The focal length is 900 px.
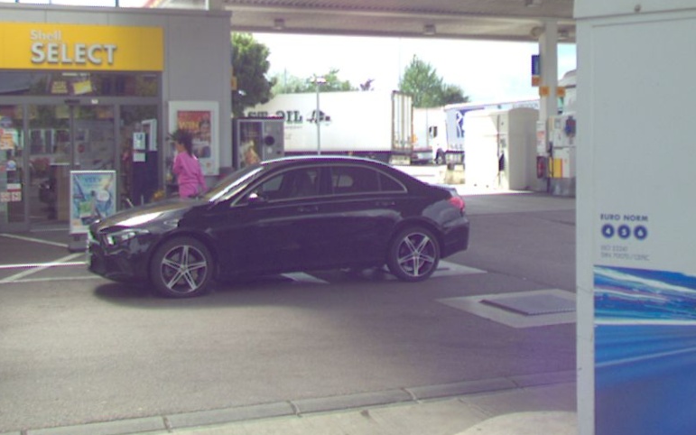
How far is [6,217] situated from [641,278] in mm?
11087

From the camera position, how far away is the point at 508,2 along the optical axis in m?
22.8

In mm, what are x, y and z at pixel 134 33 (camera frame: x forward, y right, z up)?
(16465, -3948, 3312)

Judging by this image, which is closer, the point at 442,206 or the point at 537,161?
the point at 442,206

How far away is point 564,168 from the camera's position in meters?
25.1

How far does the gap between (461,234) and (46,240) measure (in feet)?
25.7

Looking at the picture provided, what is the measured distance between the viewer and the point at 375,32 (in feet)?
93.6

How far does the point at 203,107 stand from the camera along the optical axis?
55.5ft

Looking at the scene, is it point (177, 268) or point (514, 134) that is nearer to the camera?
point (177, 268)

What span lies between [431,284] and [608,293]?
78.6 inches

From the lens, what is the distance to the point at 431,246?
10.7m

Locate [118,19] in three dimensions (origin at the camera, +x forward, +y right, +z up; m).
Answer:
(16.40, -4.23, 3.57)

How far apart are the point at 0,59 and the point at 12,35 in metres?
0.45

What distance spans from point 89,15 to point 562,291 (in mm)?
10472

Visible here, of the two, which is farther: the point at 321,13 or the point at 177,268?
the point at 321,13

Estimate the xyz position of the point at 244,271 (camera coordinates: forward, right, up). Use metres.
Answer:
(9.82, -1.12, -0.55)

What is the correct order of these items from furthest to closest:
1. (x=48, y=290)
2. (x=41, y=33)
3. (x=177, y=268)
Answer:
(x=41, y=33) > (x=48, y=290) > (x=177, y=268)

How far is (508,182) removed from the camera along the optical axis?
27239 millimetres

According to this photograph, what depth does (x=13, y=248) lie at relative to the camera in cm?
1413

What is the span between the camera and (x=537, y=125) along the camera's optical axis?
2738 centimetres

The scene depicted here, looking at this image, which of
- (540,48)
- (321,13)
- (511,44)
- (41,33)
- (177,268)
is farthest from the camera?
(511,44)

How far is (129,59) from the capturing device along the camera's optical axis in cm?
1644

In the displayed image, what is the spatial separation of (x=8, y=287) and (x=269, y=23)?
16.6 m
